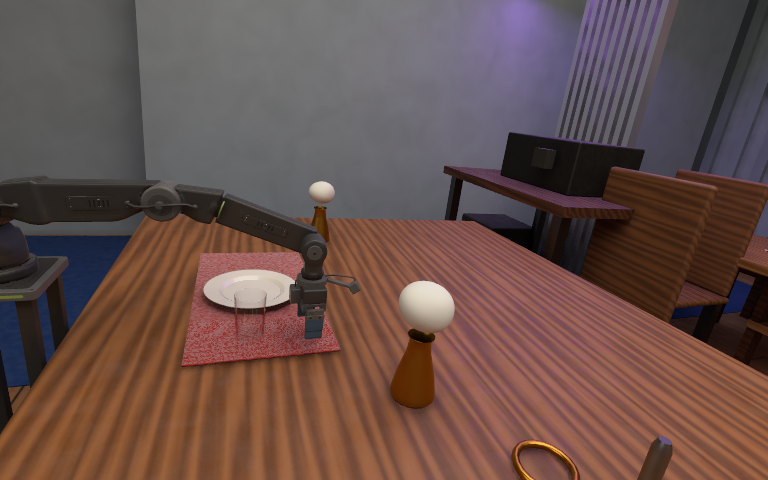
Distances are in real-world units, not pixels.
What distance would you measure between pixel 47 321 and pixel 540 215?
325.8 cm

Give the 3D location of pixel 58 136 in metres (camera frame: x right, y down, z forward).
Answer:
(-2.580, -0.821, 3.208)

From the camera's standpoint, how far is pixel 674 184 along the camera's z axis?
179.7cm

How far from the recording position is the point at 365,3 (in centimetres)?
324.0

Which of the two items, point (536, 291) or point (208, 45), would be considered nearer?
point (536, 291)

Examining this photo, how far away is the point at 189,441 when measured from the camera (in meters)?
0.668

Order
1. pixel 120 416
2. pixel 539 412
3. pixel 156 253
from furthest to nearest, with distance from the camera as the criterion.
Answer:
pixel 156 253, pixel 539 412, pixel 120 416

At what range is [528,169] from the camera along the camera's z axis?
2.397m

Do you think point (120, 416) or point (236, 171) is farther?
point (236, 171)

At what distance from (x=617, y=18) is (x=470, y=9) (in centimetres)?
123.6

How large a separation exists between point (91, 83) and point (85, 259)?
4.535 feet

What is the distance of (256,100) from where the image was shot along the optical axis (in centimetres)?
320.0

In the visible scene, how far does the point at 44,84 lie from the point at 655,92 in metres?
5.848

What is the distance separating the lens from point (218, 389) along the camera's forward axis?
2.600 feet

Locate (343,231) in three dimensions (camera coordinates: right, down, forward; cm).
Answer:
(-18.9, -4.0, 188.5)

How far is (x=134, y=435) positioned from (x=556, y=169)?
2.153m

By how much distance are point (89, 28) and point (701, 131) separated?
6462 millimetres

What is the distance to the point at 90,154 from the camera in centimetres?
331.9

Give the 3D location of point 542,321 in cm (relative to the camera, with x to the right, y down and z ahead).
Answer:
(48.5, 25.0, 123.9)

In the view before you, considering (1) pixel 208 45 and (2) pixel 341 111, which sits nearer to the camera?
(1) pixel 208 45

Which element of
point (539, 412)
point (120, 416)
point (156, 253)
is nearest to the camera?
point (120, 416)

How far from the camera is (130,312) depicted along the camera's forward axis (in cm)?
101.8

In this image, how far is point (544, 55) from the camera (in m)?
3.933
